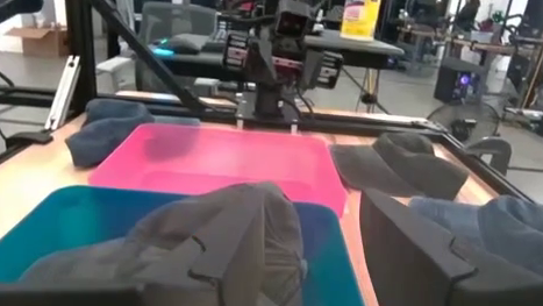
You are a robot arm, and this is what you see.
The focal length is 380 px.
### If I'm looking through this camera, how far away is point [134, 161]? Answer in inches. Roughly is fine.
19 inches.

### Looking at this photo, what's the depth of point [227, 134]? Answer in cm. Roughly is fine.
55 centimeters.

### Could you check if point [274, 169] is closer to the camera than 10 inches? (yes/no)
No.

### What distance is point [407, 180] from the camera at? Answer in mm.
569 millimeters.

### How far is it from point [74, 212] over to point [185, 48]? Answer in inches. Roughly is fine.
36 inches.

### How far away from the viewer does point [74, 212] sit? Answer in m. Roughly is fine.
0.34 meters.

